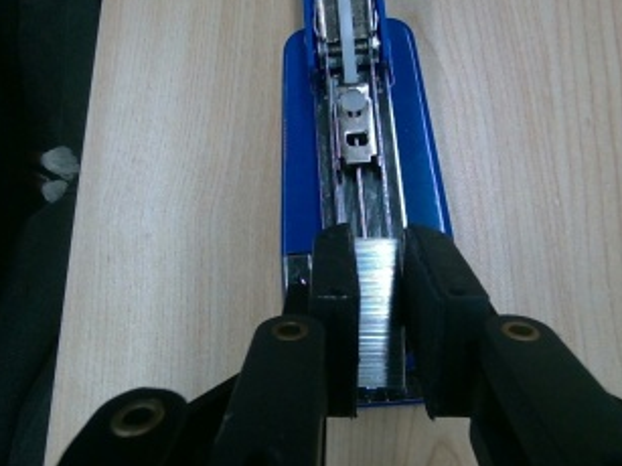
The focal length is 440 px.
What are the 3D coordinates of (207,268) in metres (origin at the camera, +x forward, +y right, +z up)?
(0.160, -0.036, -0.013)

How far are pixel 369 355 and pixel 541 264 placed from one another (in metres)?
0.08

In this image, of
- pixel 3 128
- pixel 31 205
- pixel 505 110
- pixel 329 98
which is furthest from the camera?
pixel 31 205

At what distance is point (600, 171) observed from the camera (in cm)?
14.6

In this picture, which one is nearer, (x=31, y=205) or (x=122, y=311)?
(x=122, y=311)

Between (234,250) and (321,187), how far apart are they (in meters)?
0.04

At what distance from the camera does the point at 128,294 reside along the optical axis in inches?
6.36

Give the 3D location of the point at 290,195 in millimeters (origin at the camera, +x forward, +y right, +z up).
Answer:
(150, -7, 13)

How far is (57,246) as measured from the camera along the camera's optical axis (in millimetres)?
244

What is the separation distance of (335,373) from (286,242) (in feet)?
0.24

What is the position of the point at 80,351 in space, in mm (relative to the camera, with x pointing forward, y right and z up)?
(160, -81, -42)

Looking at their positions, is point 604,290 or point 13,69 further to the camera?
point 13,69

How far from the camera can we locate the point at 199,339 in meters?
0.15

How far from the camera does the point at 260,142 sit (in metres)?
0.17

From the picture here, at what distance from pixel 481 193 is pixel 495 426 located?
101 mm

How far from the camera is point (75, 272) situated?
166 mm

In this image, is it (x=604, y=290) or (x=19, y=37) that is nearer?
(x=604, y=290)

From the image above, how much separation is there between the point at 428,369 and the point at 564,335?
0.277ft

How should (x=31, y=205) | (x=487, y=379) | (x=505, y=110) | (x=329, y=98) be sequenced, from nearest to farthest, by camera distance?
1. (x=487, y=379)
2. (x=329, y=98)
3. (x=505, y=110)
4. (x=31, y=205)

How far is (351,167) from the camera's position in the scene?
0.13m

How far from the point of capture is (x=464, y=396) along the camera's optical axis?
0.245 feet

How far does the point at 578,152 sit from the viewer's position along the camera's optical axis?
5.83 inches

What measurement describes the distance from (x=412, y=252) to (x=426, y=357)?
0.072 ft
